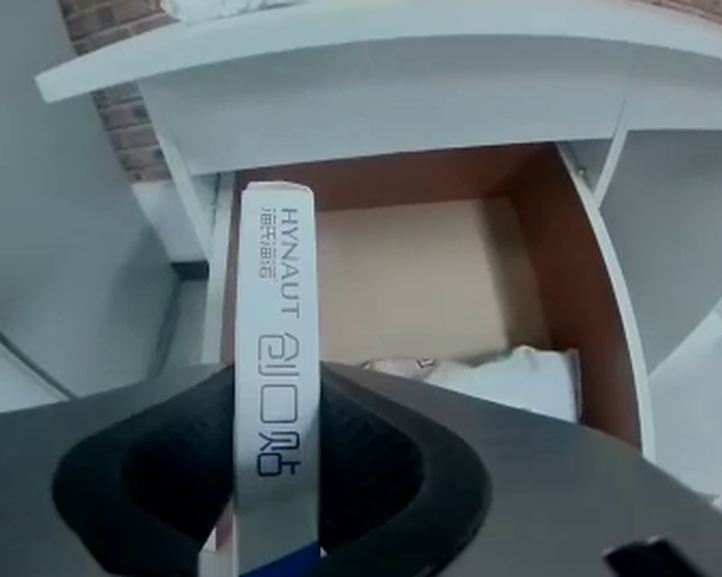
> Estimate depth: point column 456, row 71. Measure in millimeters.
Depth: 139 millimeters.
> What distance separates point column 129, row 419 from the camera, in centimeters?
6.4 centimeters, roughly.
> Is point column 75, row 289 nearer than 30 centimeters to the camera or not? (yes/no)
no
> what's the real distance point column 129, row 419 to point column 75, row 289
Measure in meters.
Roughly 0.620 meters in a straight line.
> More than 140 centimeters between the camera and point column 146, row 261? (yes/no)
no
